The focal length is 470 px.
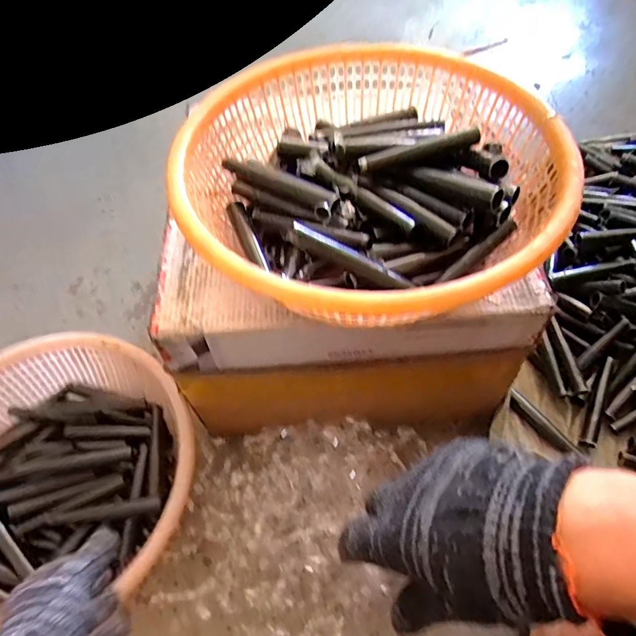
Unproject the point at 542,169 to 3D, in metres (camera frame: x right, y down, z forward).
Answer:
(0.237, -0.157, 0.496)

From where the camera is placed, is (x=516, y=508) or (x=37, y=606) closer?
(x=516, y=508)

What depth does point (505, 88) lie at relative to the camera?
0.53 meters

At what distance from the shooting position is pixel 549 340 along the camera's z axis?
74.8 cm

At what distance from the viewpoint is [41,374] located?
74.2 cm

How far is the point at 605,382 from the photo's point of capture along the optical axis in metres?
0.75

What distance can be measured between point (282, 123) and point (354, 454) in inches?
17.92

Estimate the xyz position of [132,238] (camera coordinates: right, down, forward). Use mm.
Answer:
(-385, -166, 976)

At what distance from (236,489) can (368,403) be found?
0.23 m

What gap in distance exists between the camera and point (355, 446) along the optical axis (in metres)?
0.65

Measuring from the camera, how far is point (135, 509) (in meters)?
0.62

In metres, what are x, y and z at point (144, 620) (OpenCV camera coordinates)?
(-0.228, 0.399, 0.620)

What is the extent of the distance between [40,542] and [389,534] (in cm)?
59.3

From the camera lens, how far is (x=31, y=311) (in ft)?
2.96

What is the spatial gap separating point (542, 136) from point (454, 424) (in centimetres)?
46.0

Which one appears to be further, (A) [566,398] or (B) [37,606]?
(A) [566,398]

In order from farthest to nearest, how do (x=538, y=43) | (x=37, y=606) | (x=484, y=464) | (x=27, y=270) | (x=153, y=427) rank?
1. (x=538, y=43)
2. (x=27, y=270)
3. (x=153, y=427)
4. (x=37, y=606)
5. (x=484, y=464)

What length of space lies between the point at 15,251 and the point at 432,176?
2.904 feet

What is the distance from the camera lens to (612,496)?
7.74 inches

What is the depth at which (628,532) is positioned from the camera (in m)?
0.18

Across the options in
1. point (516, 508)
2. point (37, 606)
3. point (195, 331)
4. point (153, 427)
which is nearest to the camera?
point (516, 508)

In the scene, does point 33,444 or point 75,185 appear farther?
point 75,185

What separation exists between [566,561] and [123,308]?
85.2 cm
